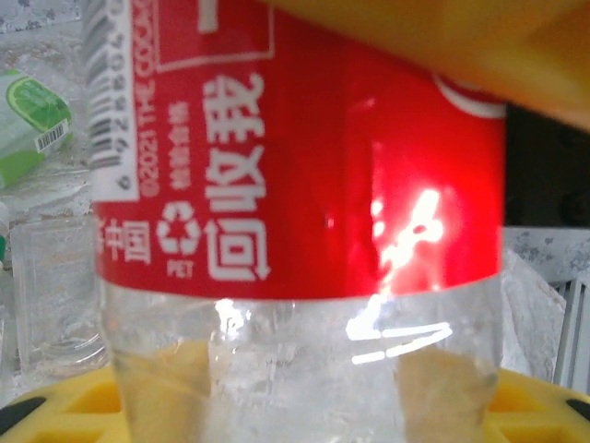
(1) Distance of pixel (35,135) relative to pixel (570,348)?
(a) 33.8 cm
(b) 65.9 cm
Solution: b
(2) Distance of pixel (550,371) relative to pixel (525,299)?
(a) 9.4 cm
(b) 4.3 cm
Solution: a
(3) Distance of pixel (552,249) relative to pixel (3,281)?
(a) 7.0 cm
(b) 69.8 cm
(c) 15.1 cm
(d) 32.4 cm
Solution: b
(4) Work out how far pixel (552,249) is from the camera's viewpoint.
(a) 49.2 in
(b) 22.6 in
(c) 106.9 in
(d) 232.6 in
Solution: b
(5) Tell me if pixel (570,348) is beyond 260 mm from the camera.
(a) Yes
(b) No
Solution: a
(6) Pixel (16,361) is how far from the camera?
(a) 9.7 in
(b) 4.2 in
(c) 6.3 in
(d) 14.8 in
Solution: a
